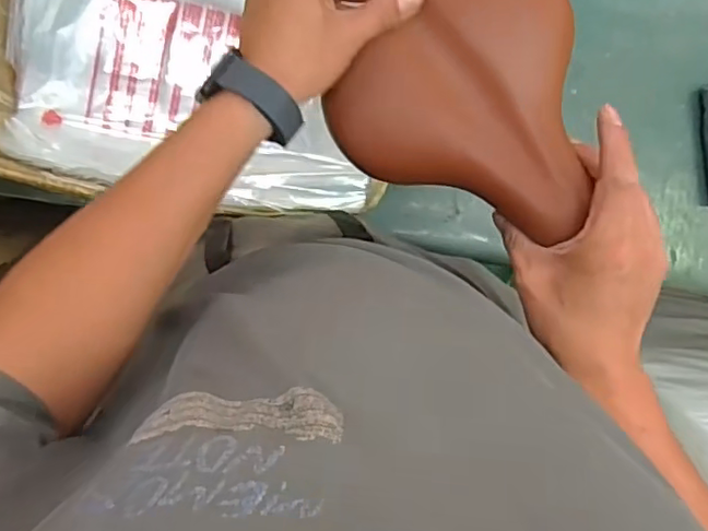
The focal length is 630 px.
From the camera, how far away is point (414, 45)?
439 mm

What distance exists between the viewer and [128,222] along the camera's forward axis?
0.357 meters

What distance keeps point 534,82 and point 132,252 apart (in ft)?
0.963

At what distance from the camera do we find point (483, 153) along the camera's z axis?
1.483 feet

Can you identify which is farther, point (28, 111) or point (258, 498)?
point (28, 111)

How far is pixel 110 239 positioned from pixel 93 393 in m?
0.090

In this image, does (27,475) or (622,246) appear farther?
(622,246)

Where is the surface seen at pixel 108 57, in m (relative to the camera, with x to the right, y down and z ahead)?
(-0.273, -0.231, 0.667)

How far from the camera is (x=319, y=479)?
0.225m

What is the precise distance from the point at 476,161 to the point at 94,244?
0.264 meters

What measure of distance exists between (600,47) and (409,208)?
0.309 m

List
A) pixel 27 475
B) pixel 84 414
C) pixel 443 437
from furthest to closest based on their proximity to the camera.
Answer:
pixel 84 414, pixel 27 475, pixel 443 437

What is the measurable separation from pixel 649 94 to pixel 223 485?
0.775m

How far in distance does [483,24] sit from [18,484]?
389mm

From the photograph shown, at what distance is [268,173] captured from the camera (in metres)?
0.658

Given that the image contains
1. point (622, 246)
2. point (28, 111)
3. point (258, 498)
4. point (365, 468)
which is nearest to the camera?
point (258, 498)

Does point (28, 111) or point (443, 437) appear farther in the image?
point (28, 111)

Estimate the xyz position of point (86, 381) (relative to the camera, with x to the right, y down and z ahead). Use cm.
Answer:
(-15.2, 6.5, 35.5)

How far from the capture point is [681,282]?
868 millimetres

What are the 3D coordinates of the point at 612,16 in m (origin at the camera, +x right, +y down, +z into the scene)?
(0.316, -0.309, 0.782)

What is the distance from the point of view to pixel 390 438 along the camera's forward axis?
10.08 inches

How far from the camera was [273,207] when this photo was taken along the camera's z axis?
0.663m

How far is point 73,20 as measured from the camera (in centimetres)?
63.7
